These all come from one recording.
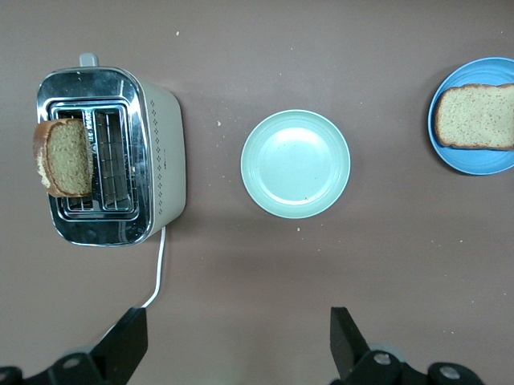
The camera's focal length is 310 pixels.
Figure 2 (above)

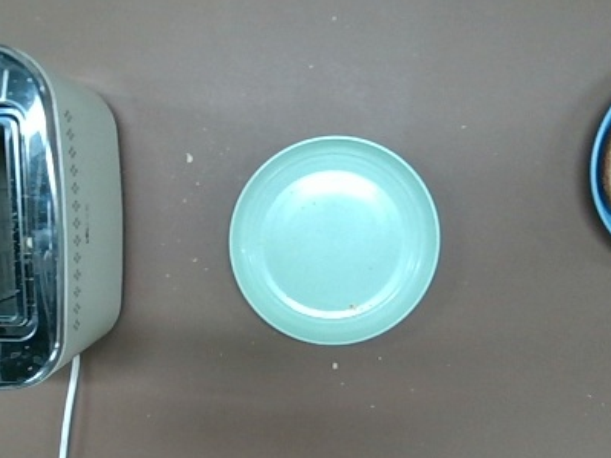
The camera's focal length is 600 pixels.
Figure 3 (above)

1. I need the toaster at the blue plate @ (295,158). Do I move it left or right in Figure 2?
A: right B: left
A
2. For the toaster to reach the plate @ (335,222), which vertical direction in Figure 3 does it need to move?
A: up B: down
B
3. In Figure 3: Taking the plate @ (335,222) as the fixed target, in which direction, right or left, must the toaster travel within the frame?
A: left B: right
B
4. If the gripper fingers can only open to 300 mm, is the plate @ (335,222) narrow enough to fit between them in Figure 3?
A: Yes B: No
A
